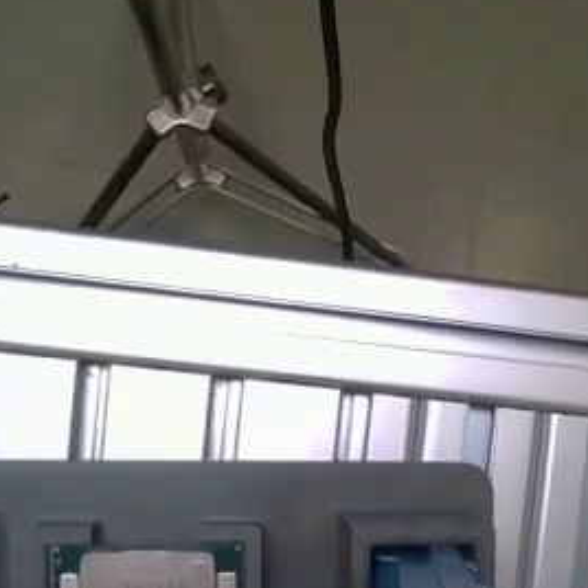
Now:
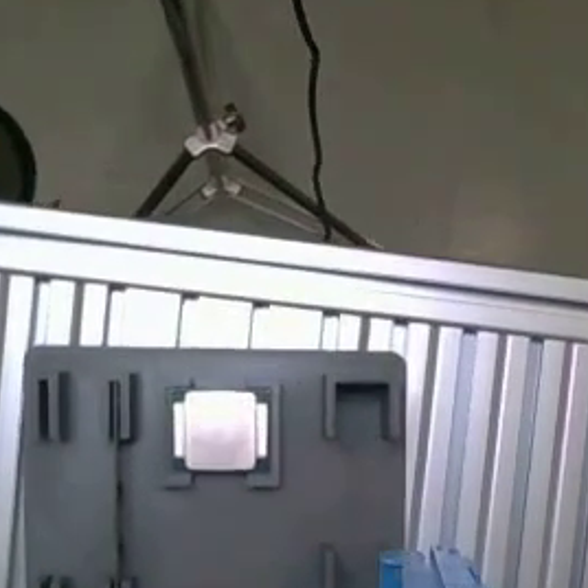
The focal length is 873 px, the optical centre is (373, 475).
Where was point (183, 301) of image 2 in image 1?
[82, 376]
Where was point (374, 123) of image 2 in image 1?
[386, 102]
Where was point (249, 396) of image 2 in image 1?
[201, 558]
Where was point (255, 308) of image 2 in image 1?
[216, 383]
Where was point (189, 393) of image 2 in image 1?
[89, 556]
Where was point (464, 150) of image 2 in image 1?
[494, 134]
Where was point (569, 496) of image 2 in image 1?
out of view
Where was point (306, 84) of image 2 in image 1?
[304, 54]
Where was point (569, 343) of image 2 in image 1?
out of view
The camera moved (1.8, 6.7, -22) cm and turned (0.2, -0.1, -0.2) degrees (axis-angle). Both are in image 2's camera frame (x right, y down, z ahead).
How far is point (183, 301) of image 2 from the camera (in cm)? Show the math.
In image 1: (82, 376)
Lens distortion: small
Without the rotation = (82, 376) rotated by (-0.2, 0.1, 0.2) degrees = (84, 378)
Disparity in x = 84 - 183 = -99 px
Pixels from centre = 84 - 373 = -289 px
Depth = (focal length × move right - pixels from centre × move ahead) / disparity = (873 × 1.8 - (-289) × (-22)) / (-99) = (1571.4 - 6358) / (-99) = -4786.6 / (-99) = 48.3 cm
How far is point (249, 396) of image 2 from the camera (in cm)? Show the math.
In image 1: (201, 558)
Lens distortion: small
Without the rotation = (201, 558) rotated by (-0.2, 0.1, 0.2) degrees = (202, 560)
Disparity in y = 560 - 396 = 164 px
Pixels from centre = 560 - 475 = 85 px
Depth = (focal length × move down - pixels from centre × move ahead) / disparity = (873 × 6.7 - 85 × (-22)) / 164 = (5849.1 - (-1870)) / 164 = 7719.1 / 164 = 47.1 cm
